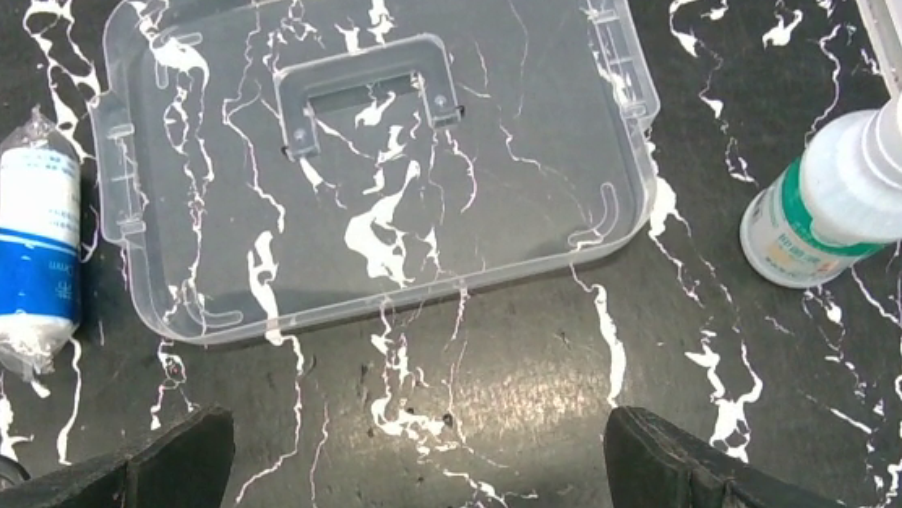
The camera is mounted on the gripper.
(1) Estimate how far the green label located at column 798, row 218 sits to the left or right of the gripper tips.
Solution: Right 0.132 metres.
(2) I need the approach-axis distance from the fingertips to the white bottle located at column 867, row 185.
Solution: About 0.078 metres.
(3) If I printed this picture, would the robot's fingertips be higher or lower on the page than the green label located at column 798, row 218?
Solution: Lower.
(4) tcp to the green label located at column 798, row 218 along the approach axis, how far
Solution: About 0.092 metres.
